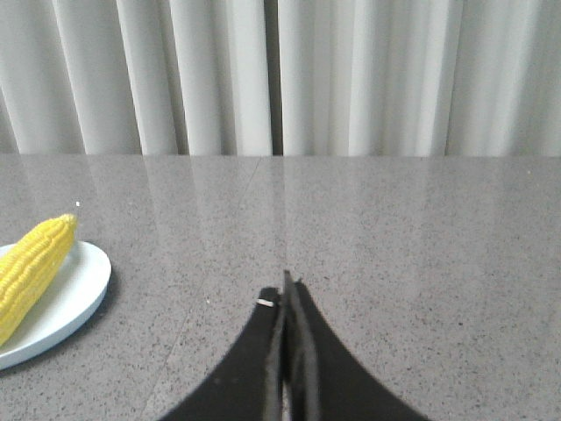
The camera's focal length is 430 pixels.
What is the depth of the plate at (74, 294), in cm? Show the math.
Physical span ≈ 13.2 cm
Opposite edges: (24, 361), (103, 251)
Span in pixels = √((103 - 24)² + (361 - 251)²) = 135 px
Depth = focal length · physical span / span in pixels = 430 · 13.2 / 135 = 42.0 cm
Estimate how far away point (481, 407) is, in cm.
29.4
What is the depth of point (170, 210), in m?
0.587
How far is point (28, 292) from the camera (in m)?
0.377
